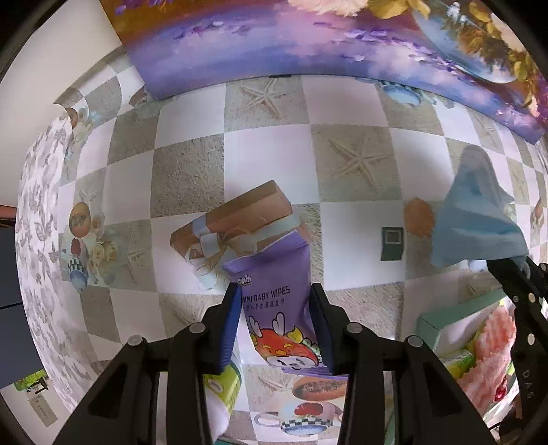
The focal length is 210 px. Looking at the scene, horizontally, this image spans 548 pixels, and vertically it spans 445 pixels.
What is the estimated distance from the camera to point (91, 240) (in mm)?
151

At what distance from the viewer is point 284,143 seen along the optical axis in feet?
0.456

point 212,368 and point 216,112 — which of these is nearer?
point 212,368

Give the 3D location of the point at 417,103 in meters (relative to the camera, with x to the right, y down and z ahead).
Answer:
(0.133, -0.121, 0.130)

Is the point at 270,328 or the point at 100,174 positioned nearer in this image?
the point at 270,328

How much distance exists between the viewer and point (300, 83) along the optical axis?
0.137 metres

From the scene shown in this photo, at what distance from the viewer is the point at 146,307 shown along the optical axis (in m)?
0.148

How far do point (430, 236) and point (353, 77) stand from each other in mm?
148

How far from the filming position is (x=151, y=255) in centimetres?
14.7

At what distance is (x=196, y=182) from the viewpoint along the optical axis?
0.472 feet

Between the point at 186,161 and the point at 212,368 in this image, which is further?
the point at 186,161

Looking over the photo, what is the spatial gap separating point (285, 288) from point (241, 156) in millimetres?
97

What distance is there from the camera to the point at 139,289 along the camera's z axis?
148mm

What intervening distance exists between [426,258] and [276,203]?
0.125 meters

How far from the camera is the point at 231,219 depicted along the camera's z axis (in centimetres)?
14.2

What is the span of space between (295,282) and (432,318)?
0.421 ft

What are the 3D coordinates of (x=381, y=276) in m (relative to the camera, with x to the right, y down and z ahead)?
(0.078, 0.030, 0.136)

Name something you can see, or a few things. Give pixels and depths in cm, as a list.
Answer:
- round white bottle (223, 387): 10.4 cm
- glossy purple wipes pack (277, 298): 9.9 cm
